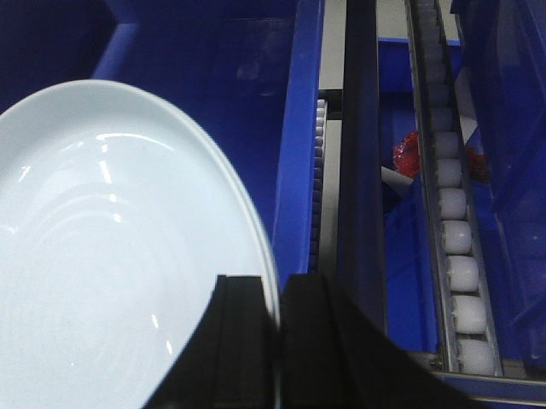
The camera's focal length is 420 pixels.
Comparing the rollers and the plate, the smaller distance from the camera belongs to the plate.
